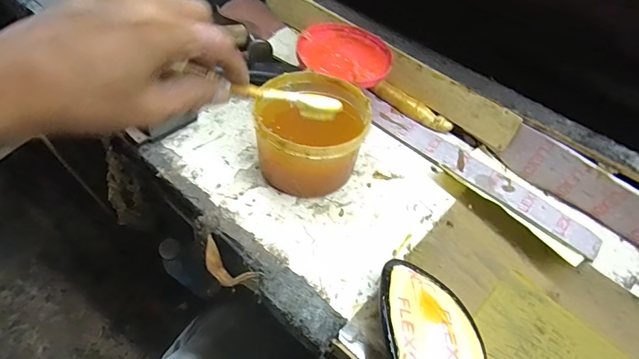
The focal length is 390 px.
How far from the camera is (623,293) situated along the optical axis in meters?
0.40

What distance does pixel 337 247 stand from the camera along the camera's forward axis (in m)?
0.40

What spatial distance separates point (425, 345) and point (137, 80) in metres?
0.27

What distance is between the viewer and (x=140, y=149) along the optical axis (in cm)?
46.0

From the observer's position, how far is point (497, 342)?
348 millimetres

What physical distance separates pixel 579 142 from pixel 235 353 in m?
0.51

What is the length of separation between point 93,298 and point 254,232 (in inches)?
36.55

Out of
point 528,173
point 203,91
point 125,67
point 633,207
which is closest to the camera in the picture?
point 125,67

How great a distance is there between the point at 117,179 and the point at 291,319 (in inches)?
13.97

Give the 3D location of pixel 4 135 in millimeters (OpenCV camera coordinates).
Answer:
(-163, -23, 204)

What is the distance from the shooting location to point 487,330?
1.160 feet

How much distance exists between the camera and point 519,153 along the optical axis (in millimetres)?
468

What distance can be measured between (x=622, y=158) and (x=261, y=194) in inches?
14.75

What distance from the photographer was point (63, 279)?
1.12 m

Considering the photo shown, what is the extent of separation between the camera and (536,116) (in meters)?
0.44

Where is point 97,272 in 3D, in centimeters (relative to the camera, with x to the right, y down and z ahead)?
(-63.3, 26.6, 112.9)

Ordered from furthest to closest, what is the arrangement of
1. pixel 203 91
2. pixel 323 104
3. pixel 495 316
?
pixel 495 316 > pixel 323 104 > pixel 203 91

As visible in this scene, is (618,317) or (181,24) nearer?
(181,24)

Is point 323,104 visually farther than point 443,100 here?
No

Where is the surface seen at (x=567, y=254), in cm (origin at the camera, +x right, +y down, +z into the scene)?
(23.6, 7.2, 37.5)

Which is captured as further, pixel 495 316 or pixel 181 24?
pixel 495 316

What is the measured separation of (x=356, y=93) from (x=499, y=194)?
20.0 centimetres

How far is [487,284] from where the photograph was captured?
0.38 m
